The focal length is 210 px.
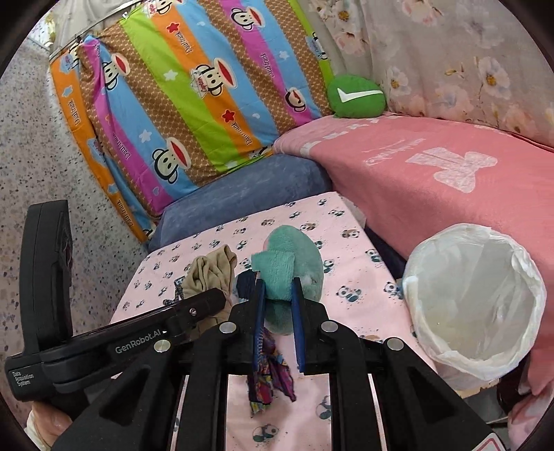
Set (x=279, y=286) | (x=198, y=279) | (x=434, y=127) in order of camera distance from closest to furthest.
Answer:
1. (x=279, y=286)
2. (x=198, y=279)
3. (x=434, y=127)

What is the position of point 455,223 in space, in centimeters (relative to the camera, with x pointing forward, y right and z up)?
(31.5, 34.7, 2.0)

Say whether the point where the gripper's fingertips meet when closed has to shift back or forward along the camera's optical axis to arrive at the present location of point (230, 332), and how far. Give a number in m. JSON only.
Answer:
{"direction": "back", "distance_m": 0.056}

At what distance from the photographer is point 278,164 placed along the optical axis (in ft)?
3.095

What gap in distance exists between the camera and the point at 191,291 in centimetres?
16.0

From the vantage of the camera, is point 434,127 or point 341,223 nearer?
point 341,223

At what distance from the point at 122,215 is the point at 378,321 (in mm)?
1075

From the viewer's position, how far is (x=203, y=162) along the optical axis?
39.08 inches

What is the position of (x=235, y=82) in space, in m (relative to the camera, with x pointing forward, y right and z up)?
(0.849, -0.210, 0.736)

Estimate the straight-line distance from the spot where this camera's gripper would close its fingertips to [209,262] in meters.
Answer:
0.067

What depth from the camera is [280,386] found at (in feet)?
0.701

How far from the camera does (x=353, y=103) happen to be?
3.359ft

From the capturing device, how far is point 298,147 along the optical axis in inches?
35.91

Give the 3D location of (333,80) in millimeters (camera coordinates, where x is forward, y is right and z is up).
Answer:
(1048, 341, 940)

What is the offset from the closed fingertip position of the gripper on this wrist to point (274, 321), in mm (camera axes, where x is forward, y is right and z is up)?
(2, -4, -20)

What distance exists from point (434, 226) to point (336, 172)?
41.2 centimetres

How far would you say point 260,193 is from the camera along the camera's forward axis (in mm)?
795

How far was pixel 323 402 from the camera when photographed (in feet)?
0.604

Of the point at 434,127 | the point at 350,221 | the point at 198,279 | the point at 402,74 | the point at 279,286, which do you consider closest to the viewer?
the point at 279,286

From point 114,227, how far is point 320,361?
0.994 meters

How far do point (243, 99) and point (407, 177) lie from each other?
867mm

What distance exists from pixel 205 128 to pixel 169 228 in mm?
509

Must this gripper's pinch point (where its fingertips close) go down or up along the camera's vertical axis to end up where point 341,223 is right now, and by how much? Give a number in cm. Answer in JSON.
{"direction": "up", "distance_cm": 5.7}

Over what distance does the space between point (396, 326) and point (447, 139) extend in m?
0.673

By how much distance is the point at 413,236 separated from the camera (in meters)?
0.457

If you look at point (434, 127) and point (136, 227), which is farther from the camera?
point (136, 227)

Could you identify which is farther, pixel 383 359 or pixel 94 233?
pixel 94 233
